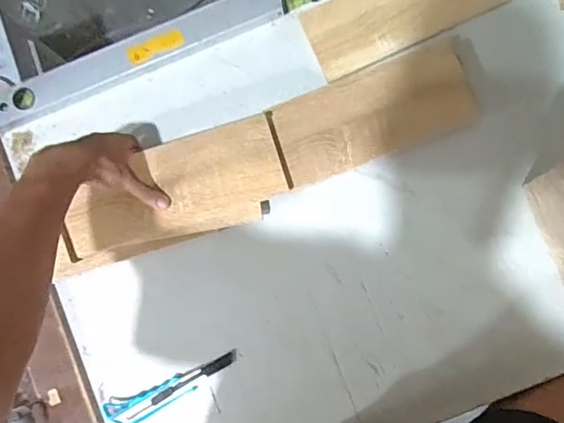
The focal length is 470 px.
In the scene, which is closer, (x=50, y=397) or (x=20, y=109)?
(x=50, y=397)

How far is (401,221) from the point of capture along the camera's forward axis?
2.187 ft

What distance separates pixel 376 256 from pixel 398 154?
0.150 meters

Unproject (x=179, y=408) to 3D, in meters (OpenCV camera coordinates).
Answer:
(-0.150, 0.293, 0.686)

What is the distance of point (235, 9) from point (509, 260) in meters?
0.547

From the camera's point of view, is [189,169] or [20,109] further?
[20,109]

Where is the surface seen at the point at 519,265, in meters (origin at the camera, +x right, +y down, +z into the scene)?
(0.336, 0.075, 0.621)

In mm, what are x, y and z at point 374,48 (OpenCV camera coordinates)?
(140, -239, 708)

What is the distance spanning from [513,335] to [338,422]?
28.0 cm

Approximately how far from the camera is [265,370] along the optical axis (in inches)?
26.83

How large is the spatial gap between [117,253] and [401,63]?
48.7cm

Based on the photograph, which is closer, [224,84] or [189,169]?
[189,169]

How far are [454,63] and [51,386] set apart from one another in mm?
741

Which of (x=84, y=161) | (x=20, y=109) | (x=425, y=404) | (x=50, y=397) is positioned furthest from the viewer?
(x=20, y=109)

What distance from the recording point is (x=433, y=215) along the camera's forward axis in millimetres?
652

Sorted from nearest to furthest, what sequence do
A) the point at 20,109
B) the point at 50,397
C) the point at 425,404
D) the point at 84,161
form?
1. the point at 84,161
2. the point at 425,404
3. the point at 50,397
4. the point at 20,109

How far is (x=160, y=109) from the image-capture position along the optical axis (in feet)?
2.535

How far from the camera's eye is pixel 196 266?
70.0 cm

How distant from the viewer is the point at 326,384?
0.659 meters

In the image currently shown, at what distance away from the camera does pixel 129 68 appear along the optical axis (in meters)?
0.763

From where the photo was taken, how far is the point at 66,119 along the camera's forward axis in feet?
2.555

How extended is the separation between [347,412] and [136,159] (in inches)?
18.18

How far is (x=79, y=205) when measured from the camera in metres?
0.674
